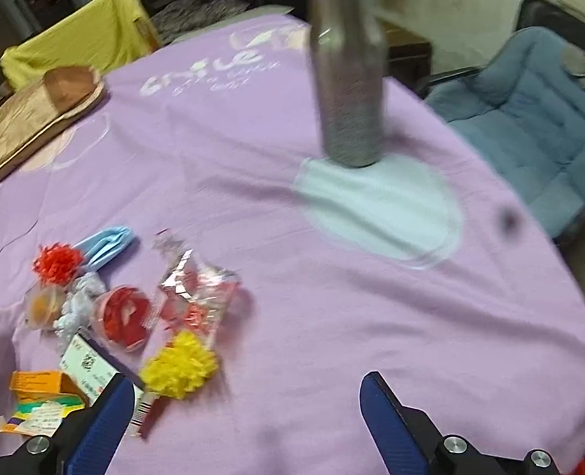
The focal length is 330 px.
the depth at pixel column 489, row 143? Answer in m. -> 0.765 metres
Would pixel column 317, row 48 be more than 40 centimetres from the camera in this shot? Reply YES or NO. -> NO
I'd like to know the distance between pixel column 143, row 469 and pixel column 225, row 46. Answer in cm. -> 71.9 centimetres
